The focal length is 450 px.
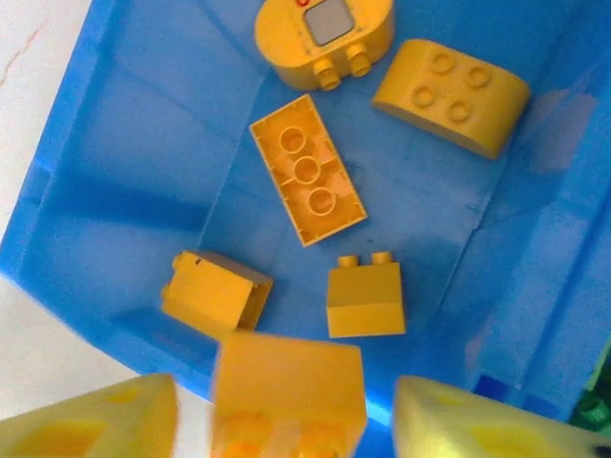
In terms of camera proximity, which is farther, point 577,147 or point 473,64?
point 473,64

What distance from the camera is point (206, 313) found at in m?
0.20

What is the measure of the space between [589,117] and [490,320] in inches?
2.03

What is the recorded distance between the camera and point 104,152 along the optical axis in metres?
0.15

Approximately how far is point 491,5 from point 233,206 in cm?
15.5

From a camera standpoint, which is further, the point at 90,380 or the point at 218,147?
the point at 90,380

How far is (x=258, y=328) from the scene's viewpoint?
0.755 ft

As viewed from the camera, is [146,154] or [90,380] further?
[90,380]

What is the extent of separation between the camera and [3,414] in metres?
0.27

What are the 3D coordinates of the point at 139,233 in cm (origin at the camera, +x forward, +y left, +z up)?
(18.9, 7.1, -0.2)

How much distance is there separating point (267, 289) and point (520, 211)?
4.91 inches

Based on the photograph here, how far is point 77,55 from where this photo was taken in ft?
0.44

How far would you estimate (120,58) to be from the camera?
0.14 m

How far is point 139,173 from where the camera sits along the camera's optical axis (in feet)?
0.57

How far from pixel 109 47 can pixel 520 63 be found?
0.17 metres

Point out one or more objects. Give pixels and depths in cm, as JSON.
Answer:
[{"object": "blurred orange-yellow brick", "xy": [284, 401], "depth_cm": 8.6}]

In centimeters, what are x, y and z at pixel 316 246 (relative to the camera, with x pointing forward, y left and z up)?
(22.5, -0.5, -0.9)

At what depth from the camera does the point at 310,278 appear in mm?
226
